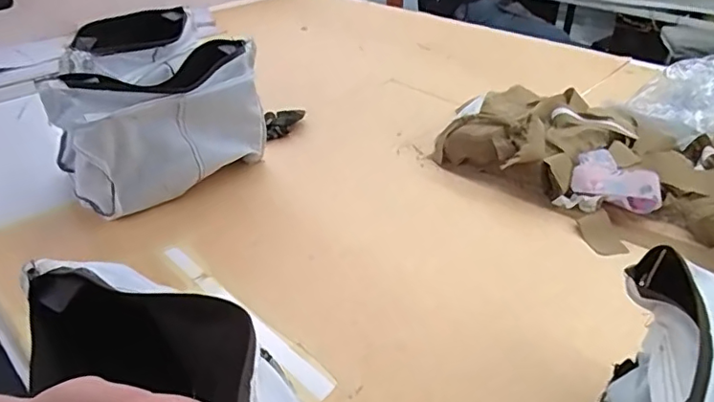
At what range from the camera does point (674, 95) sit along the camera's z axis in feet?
2.94

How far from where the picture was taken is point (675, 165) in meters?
0.73

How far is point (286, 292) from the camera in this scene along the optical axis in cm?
60.9

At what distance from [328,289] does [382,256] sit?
3.19 inches

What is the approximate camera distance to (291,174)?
822 mm

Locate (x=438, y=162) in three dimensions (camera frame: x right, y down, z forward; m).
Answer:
(0.130, -0.062, 0.857)

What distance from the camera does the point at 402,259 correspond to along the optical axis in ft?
2.13

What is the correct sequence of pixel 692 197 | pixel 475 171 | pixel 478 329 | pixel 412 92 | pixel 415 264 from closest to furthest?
pixel 478 329 → pixel 415 264 → pixel 692 197 → pixel 475 171 → pixel 412 92

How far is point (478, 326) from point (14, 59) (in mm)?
1171

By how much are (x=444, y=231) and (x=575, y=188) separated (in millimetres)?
200

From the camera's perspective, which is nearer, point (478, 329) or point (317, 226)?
point (478, 329)

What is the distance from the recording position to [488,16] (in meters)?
2.31

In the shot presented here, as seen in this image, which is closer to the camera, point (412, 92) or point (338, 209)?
point (338, 209)

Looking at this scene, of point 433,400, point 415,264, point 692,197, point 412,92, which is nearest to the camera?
point 433,400

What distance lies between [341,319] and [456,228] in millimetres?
215

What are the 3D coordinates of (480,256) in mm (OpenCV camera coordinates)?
(152, 69, 661)

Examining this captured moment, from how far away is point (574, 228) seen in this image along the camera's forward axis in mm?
711

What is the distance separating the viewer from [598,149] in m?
0.76

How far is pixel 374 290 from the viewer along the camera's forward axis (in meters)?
0.60

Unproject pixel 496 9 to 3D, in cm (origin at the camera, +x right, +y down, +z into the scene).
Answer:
(59.5, -82.0, 229.8)

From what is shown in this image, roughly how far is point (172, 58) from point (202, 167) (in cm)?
21.6

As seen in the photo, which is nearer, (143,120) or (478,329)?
(478,329)

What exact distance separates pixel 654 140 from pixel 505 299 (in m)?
0.38
